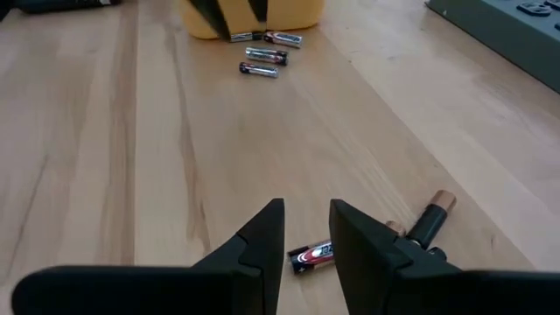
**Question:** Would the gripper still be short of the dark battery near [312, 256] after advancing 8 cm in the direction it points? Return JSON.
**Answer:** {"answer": false}

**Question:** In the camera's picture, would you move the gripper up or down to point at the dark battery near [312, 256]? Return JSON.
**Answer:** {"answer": "down"}

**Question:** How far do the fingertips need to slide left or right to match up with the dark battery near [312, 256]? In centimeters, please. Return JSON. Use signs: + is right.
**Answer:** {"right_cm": 0.7}

